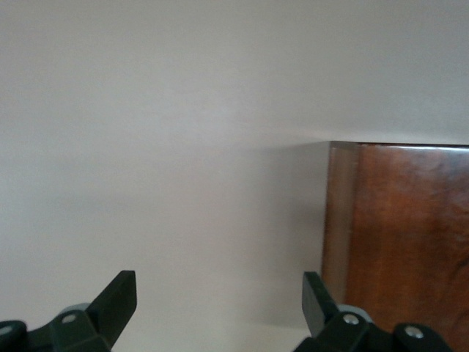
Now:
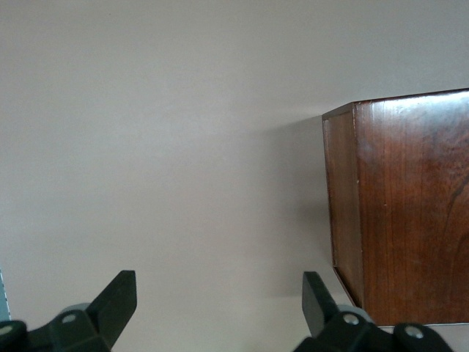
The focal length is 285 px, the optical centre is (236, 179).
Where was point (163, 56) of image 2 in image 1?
[170, 56]
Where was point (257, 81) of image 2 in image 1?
[265, 95]
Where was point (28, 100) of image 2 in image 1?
[30, 85]
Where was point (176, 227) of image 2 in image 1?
[163, 235]
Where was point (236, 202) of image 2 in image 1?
[227, 218]
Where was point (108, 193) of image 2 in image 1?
[98, 190]
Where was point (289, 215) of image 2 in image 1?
[280, 240]
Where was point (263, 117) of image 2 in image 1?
[266, 134]
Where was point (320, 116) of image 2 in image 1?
[326, 143]
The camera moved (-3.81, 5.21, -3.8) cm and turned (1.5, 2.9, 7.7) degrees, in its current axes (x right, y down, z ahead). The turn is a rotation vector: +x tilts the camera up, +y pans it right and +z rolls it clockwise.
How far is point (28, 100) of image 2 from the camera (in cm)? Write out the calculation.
Match in image 1: (30, 85)
Lens distortion: small
With the camera's turn undone = (30, 85) rotated by (-1.5, -2.9, -7.7) degrees = (-2, 120)
Disparity in x = -2 − 28 = -30 px
Pixels from centre = -2 − 236 = -238 px
Depth = (focal length × move right − pixels from centre × move ahead) / disparity = (285 × (-3.81) − (-238) × (-3.8)) / (-30) = (-1085.85 − 904.4) / (-30) = -1990.25 / (-30) = 66.3 cm
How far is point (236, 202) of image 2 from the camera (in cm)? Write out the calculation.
Match in image 1: (227, 218)
Lens distortion: small
With the camera's turn undone = (227, 218) rotated by (-1.5, -2.9, -7.7) degrees = (218, 228)
Disparity in y = 228 − 202 = 26 px
Pixels from centre = 228 − 179 = 49 px
Depth = (focal length × move down − pixels from centre × move ahead) / disparity = (285 × 5.21 − 49 × (-3.8)) / 26 = (1484.85 − (-186.2)) / 26 = 1671.05 / 26 = 64.3 cm
